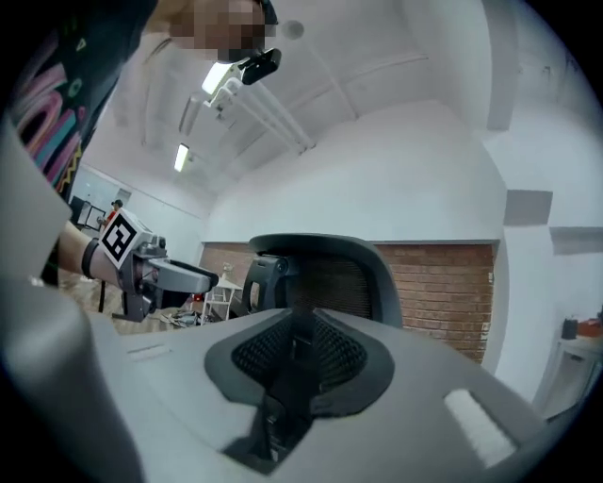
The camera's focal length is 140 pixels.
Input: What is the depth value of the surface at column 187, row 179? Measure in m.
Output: 3.51 m
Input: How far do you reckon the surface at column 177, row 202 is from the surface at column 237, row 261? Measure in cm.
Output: 313 cm
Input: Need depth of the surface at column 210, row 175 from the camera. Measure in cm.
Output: 323 cm
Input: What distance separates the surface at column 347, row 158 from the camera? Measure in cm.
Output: 134 cm
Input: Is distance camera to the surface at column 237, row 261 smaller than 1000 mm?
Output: No
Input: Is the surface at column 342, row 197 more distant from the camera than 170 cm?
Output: No
